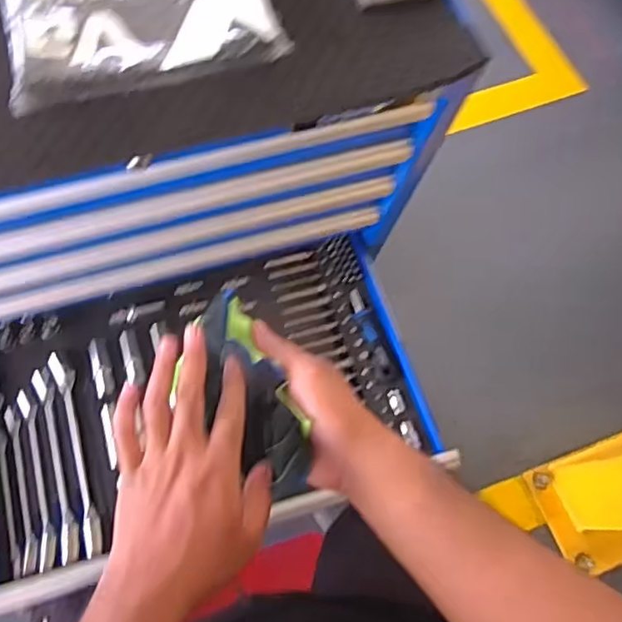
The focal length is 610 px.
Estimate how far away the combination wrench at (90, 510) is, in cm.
80.7
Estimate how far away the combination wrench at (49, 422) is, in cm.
79.8
